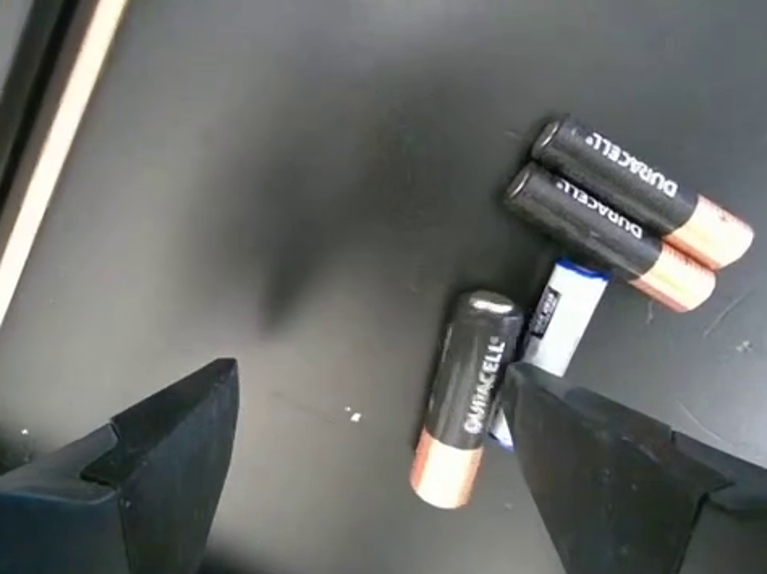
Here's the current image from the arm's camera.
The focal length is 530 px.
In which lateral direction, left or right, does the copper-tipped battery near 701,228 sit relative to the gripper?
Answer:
The copper-tipped battery near 701,228? right.
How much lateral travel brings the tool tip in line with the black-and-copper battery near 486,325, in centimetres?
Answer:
From here, 2.3 cm right.
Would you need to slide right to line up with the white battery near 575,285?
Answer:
yep
